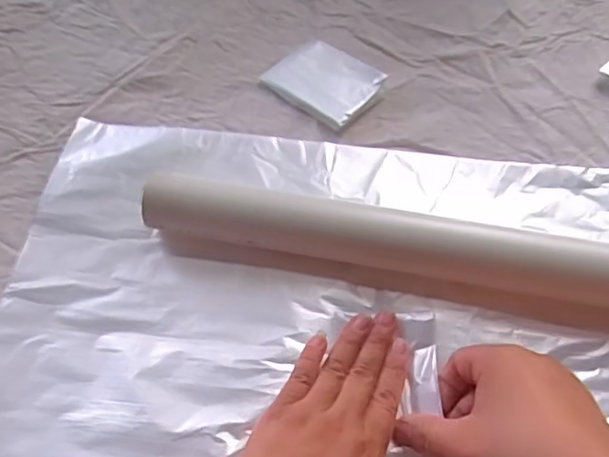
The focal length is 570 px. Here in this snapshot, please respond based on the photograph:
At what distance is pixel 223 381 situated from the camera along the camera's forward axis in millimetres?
336

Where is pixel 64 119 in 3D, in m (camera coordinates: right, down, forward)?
(-0.192, -0.087, 0.456)

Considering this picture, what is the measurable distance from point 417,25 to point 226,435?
1.271 feet

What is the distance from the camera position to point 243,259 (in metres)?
0.384

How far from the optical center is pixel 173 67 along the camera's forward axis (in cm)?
48.5

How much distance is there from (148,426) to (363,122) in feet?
0.898

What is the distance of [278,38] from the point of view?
1.664 ft

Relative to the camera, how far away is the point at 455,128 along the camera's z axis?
0.456 m

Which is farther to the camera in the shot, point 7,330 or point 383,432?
point 7,330

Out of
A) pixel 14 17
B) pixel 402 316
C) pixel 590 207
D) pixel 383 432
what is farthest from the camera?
pixel 14 17

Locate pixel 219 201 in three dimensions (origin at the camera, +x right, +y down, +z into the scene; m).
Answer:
(-0.056, -0.018, 0.379)

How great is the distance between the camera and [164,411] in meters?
0.327

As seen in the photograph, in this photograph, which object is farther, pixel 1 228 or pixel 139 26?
pixel 139 26

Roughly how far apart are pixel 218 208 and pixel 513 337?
205 mm

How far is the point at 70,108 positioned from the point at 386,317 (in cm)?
30.5

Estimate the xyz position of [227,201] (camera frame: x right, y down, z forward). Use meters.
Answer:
(-0.051, -0.018, 0.379)

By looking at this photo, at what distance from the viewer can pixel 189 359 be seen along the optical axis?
0.346 m

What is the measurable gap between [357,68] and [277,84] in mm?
68

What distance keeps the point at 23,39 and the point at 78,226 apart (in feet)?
0.721

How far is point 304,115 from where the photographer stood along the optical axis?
0.460 meters

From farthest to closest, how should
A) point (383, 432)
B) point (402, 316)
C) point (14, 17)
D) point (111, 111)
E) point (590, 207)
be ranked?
point (14, 17), point (111, 111), point (590, 207), point (402, 316), point (383, 432)

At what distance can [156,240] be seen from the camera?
39.5 centimetres

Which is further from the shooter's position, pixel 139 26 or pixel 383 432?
pixel 139 26
